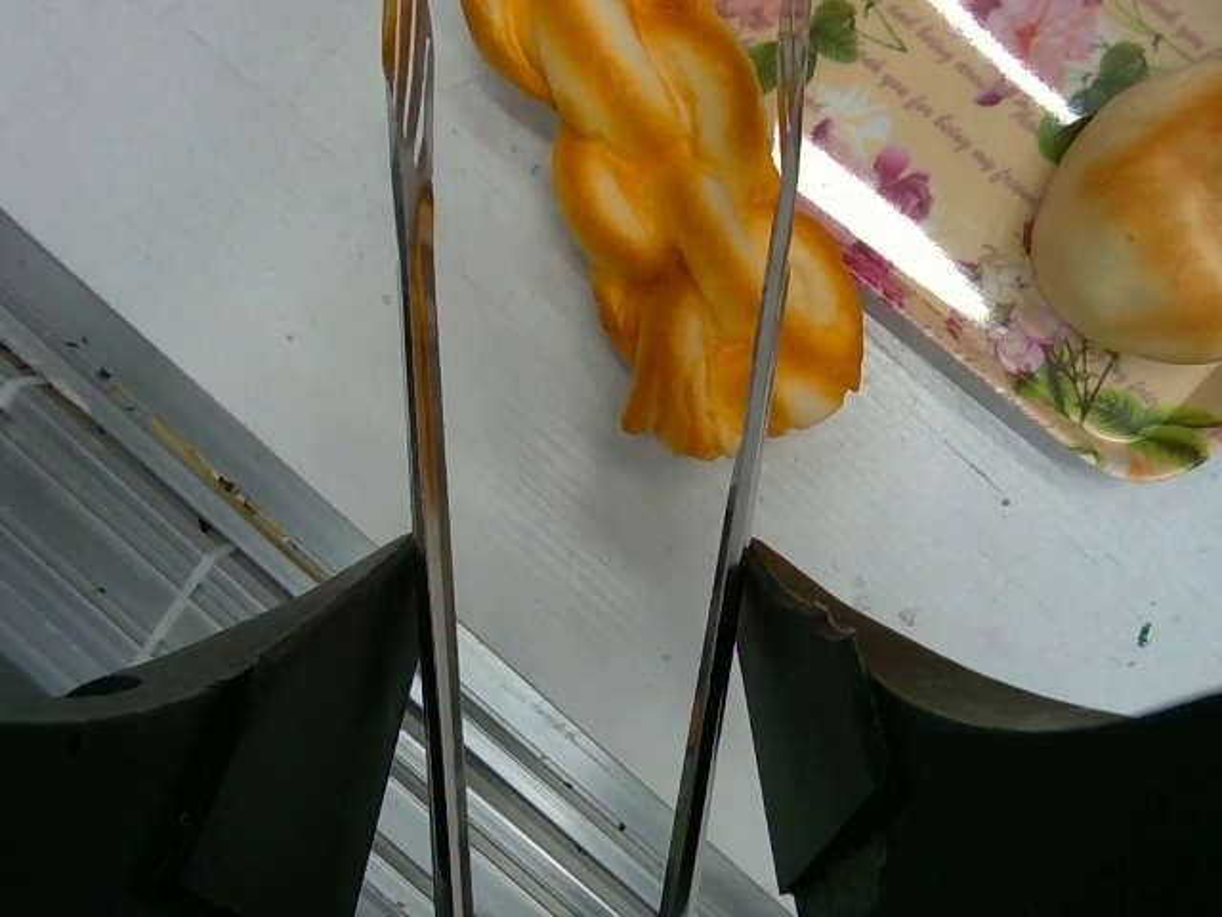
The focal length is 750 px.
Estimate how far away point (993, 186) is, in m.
0.22
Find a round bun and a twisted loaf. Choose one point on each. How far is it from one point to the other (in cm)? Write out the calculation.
Round bun: pixel (1140, 213), depth ≈ 18.0 cm
Twisted loaf: pixel (667, 191), depth ≈ 19.7 cm
Gap in the image plane ≈ 11.5 cm
Depth gap = 19.7 − 18.0 = 1.7 cm
Total distance = √(gap in the image plane² + depth gap²) = √(11.5² + 1.7²) = 11.6 cm
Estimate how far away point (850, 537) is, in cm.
24.5
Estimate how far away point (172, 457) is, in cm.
27.6
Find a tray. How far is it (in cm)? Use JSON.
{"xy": [919, 136], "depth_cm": 22.2}
